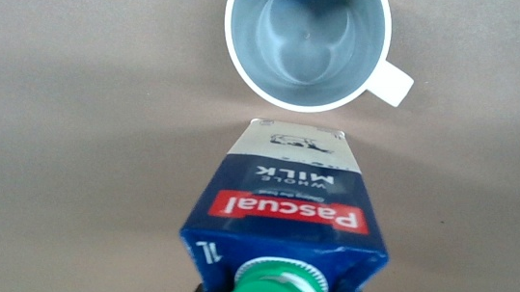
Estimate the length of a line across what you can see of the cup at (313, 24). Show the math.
Actual span ≈ 8.0 cm
Endpoints: (225, 31), (390, 19)
Apparent span = sqrt((390 - 225)^2 + (31 - 19)^2) = 165 px
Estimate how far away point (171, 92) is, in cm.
28.9
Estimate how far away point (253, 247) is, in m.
0.114
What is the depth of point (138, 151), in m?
0.305
